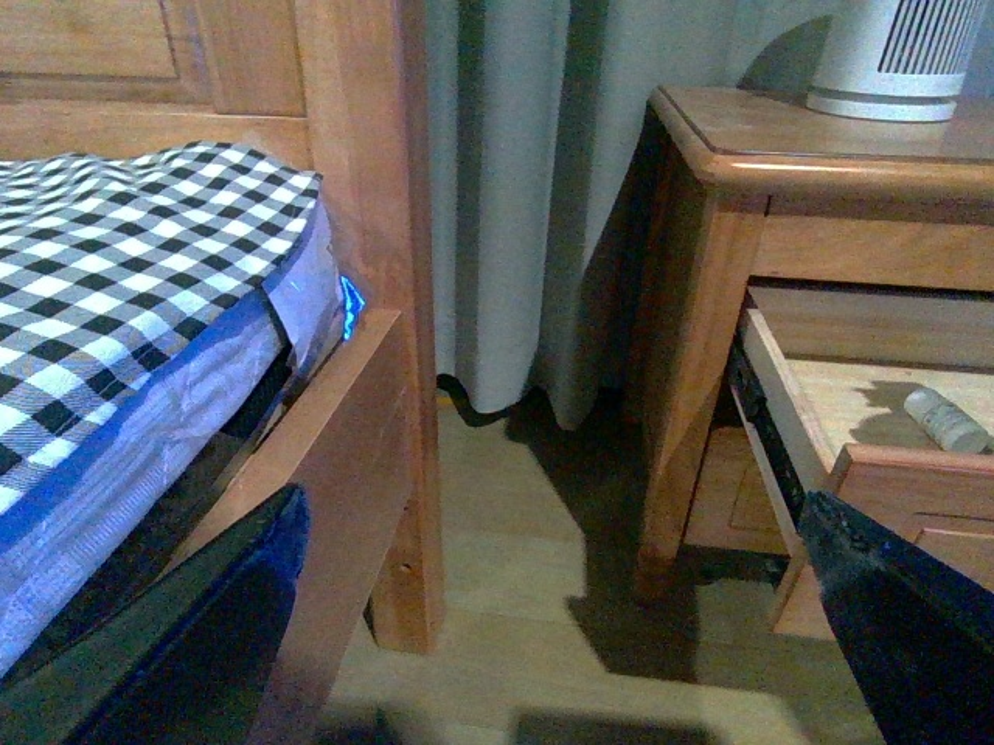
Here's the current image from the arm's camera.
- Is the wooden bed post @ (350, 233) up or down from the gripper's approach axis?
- In the tool frame, the vertical direction toward the wooden bed post @ (350, 233) is down.
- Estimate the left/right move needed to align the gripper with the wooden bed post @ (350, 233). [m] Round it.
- 0.10 metres to the left, approximately.
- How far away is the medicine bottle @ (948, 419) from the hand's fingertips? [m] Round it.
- Distance is 0.38 metres.
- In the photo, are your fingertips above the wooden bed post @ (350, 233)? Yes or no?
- No.
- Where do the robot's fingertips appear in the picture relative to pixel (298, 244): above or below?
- The robot's fingertips appear below pixel (298, 244) in the picture.
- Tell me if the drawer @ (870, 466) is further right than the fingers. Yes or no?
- yes
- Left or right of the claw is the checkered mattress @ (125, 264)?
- Left.
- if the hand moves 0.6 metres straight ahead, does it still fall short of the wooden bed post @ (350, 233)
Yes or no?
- no
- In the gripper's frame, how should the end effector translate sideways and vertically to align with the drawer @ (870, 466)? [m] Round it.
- The alignment correction needed for the drawer @ (870, 466) in the end effector's frame is 0.15 metres to the right and 0.10 metres down.
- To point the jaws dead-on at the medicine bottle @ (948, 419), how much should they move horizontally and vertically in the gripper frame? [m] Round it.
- Shift 0.27 metres to the right and 0.14 metres down.
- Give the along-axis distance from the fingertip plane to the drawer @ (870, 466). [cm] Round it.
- 14 centimetres in the pointing direction.
